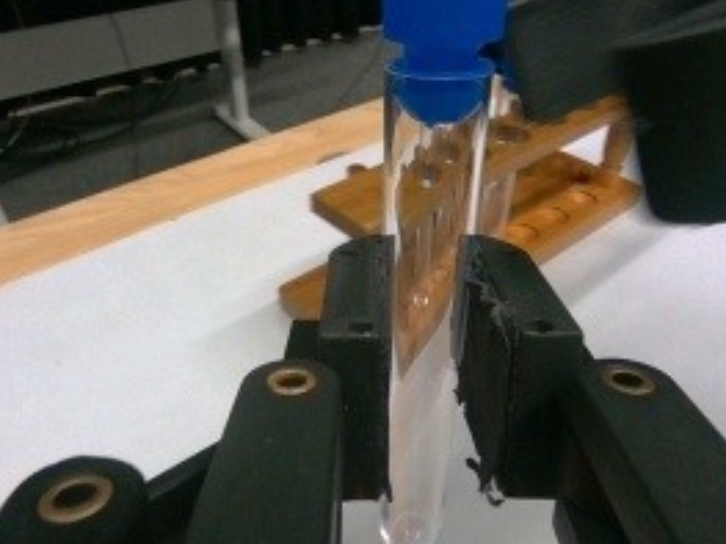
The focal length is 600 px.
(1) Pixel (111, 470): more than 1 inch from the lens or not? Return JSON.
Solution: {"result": true}
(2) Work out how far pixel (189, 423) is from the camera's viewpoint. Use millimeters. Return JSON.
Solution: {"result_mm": 261}
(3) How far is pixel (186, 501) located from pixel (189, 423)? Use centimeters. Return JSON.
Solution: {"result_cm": 20.2}
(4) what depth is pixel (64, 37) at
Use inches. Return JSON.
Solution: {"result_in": 59.3}
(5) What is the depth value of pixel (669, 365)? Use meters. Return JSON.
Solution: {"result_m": 0.287}
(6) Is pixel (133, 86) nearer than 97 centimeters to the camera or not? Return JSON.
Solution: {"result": false}
